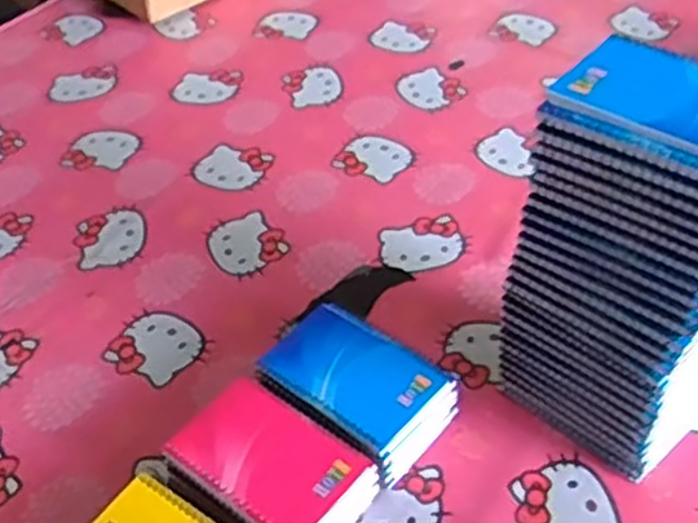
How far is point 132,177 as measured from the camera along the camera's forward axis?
3.173ft

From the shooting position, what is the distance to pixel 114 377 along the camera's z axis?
2.503 feet

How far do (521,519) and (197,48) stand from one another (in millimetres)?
782

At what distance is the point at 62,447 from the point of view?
0.71m

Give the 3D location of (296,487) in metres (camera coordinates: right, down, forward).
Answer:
(-0.037, 0.159, 0.610)

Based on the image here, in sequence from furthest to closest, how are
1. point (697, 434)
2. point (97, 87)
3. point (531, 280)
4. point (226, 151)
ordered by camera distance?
1. point (97, 87)
2. point (226, 151)
3. point (697, 434)
4. point (531, 280)

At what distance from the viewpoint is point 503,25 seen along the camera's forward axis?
1.15m

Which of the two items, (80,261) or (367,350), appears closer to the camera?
(367,350)

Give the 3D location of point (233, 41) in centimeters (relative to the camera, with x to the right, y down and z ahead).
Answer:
(-15.7, -29.7, 117.0)

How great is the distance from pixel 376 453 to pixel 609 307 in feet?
0.65

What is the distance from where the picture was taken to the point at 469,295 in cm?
80.5

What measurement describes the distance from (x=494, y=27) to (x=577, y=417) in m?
0.65

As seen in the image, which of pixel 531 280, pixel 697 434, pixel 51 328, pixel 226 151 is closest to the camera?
pixel 531 280

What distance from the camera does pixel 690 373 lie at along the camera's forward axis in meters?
0.67

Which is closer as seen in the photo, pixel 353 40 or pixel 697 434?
pixel 697 434

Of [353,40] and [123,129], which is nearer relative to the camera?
[123,129]

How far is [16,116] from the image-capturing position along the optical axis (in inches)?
42.09

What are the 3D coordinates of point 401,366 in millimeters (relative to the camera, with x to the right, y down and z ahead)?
(41, 83, 682)

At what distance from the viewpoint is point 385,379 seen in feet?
2.21

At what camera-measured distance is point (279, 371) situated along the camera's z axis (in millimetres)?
682

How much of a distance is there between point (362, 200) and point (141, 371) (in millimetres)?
291

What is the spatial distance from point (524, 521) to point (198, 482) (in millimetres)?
241

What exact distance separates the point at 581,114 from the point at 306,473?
311 mm
